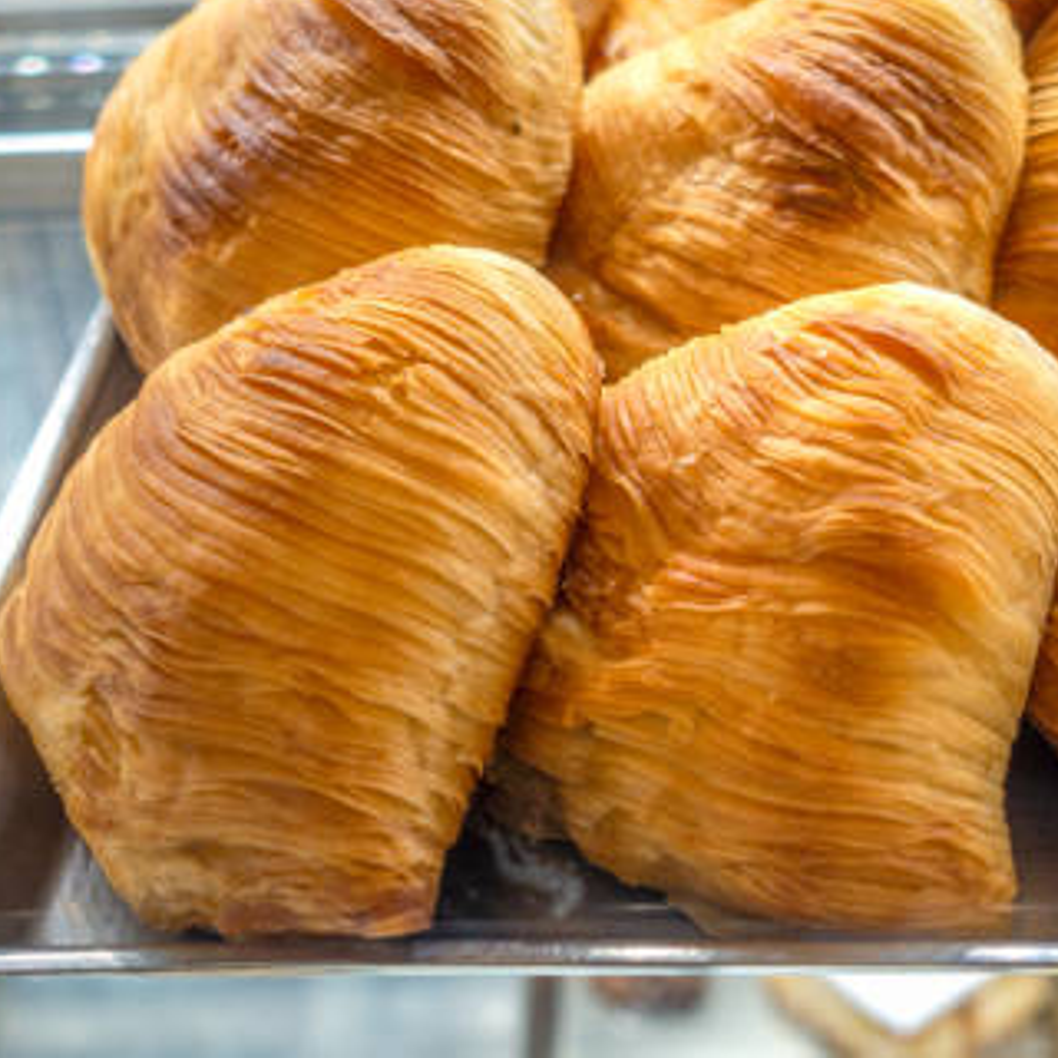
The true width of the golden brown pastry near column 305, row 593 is three inches.
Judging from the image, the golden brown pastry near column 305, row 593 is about five inches long.
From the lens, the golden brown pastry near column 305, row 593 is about eighteen inches away.
